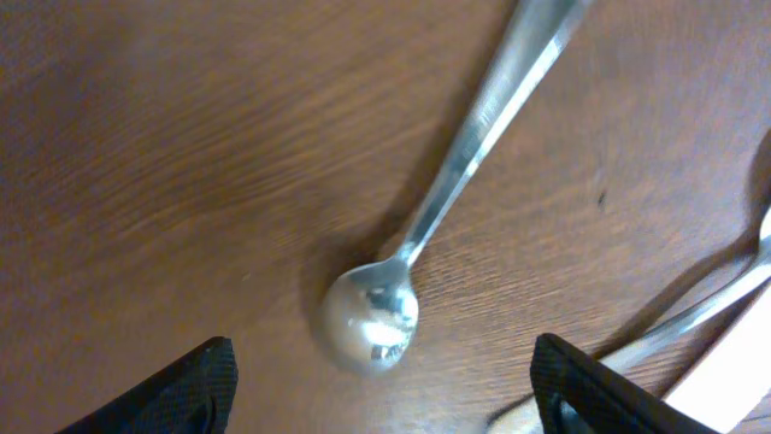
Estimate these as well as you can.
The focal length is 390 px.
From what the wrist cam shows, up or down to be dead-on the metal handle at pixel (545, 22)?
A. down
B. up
B
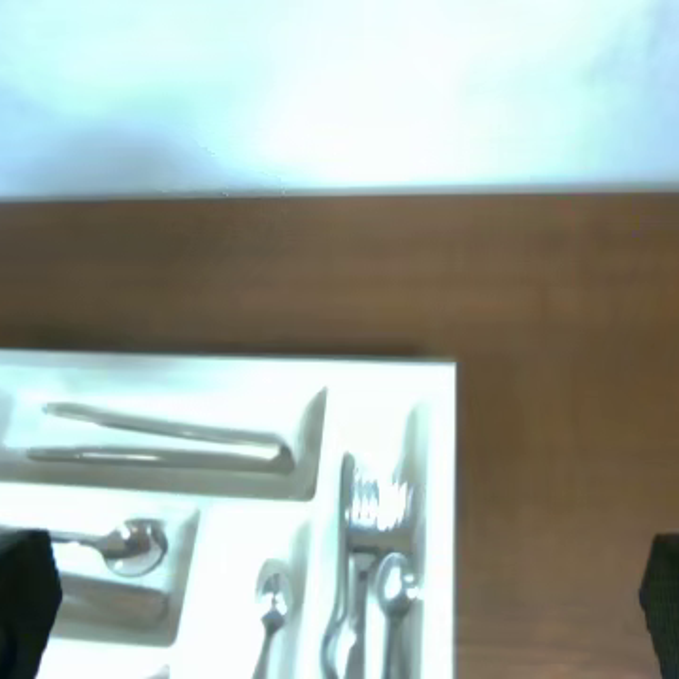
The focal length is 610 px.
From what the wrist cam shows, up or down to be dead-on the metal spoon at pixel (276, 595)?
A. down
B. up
A
